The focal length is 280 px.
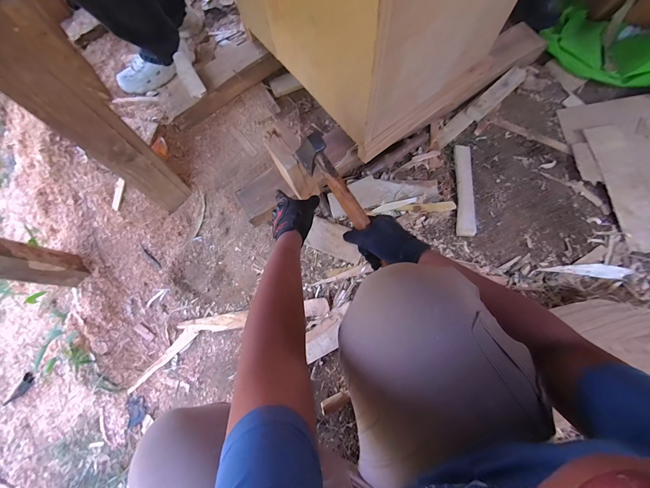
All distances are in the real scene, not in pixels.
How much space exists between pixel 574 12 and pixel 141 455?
1.622m

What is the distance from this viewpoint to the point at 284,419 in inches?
10.47

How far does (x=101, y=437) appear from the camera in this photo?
101.4 cm

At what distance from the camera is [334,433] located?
0.730m

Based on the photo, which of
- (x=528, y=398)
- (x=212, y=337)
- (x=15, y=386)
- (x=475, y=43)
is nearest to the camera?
(x=528, y=398)

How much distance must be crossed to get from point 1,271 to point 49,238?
59.4 cm

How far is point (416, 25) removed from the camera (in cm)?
49.9

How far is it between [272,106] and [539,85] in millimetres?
866

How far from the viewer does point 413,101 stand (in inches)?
28.24

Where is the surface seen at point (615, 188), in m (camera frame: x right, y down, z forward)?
(0.805, -0.153, 0.776)

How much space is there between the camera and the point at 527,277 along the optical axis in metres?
0.749

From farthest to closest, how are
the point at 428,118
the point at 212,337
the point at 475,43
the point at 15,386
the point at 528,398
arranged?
the point at 15,386, the point at 212,337, the point at 428,118, the point at 475,43, the point at 528,398

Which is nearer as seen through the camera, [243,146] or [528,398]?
[528,398]

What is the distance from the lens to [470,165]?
0.840 m

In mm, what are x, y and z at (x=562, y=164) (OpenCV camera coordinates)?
(702, -236, 829)

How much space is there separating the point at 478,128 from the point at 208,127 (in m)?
0.886

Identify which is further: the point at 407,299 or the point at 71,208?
the point at 71,208

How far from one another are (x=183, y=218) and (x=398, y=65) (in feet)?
2.625

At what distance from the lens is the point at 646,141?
0.798 meters

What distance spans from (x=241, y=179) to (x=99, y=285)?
1.999 feet

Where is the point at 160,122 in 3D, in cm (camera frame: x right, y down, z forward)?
(-53.4, -39.4, 90.7)

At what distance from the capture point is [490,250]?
31.02 inches

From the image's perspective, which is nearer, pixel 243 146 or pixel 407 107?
pixel 407 107
